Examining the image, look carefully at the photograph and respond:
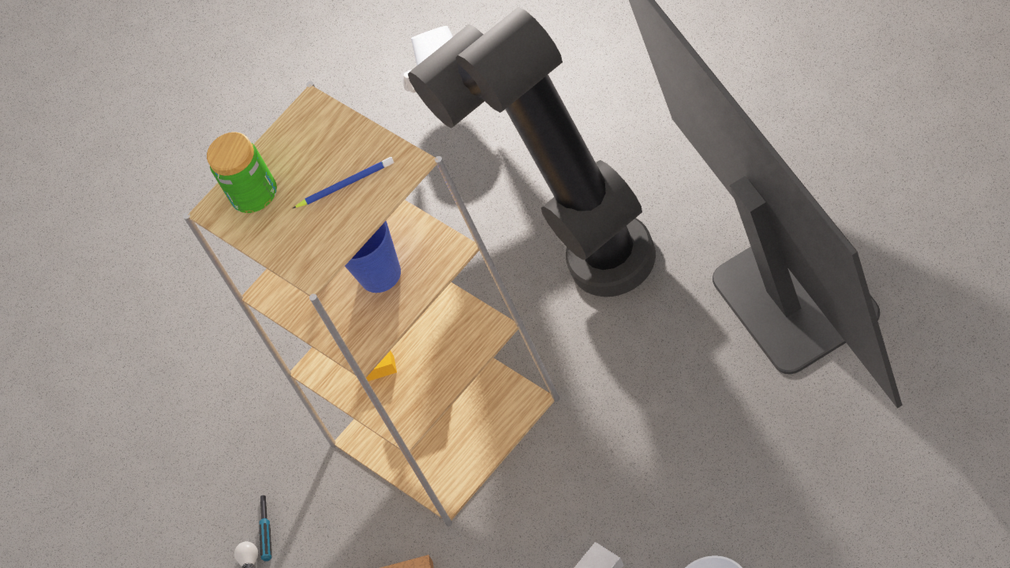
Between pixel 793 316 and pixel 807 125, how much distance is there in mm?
340

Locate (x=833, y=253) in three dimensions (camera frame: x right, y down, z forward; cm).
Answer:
(41.3, -3.8, 343.6)

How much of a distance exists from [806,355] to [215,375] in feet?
2.942

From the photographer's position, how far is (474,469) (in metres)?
3.884

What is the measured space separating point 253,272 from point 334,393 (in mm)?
471

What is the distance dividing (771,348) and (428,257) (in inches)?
21.74

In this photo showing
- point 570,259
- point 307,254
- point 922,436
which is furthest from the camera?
point 570,259

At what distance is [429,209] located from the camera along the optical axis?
4.164m

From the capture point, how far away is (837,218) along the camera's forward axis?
395.7 centimetres

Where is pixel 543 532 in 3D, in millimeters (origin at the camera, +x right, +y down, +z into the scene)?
(53, 345, 3805)

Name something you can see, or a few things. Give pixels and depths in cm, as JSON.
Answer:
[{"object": "jar", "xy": [241, 172], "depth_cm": 340.0}, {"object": "screwdriver", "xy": [264, 532], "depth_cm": 390.7}]

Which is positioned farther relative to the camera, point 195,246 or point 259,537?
point 195,246

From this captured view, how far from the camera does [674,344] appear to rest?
3.915m

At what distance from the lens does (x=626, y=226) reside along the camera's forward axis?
4.006m

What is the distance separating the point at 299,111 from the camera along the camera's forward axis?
353.9cm

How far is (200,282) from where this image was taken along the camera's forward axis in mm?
4206

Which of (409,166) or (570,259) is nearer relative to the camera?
(409,166)

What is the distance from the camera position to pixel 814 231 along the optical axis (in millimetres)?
3470
